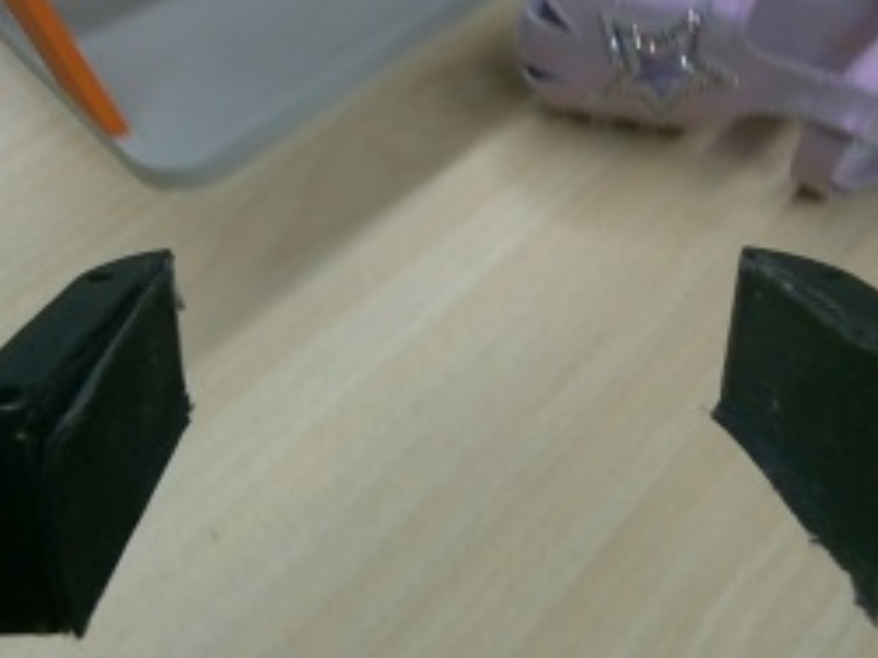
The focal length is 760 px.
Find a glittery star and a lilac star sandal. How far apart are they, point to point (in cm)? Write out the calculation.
Glittery star: pixel (666, 71), depth: about 24.8 cm
Lilac star sandal: pixel (697, 22), depth: about 23.7 cm
Difference across the image: about 1.5 cm
Depth difference = 24.8 - 23.7 = 1.1 cm
Total distance = sqrt(difference across the image^2 + depth difference^2) = sqrt(1.5^2 + 1.1^2) = 1.9 cm
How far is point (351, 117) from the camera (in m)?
0.292
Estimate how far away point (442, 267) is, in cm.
25.2
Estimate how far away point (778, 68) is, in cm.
23.8
